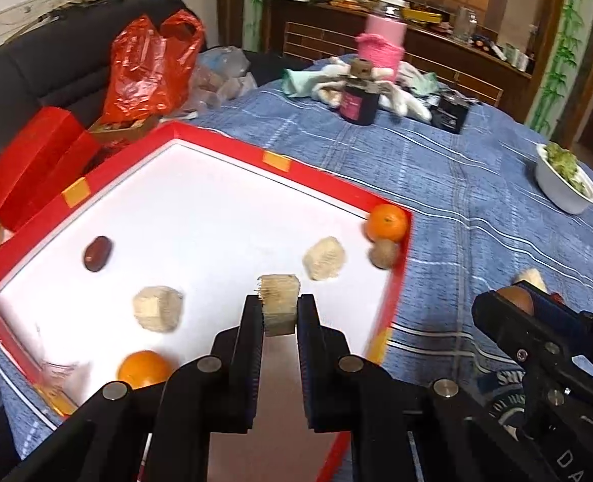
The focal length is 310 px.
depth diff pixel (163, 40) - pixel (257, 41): -29.5 inches
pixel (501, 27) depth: 34.0 inches
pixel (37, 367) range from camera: 5.3 inches
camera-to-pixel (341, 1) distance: 39.6 inches
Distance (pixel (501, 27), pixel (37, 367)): 62.4 inches
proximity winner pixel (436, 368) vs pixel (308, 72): pixel (436, 368)
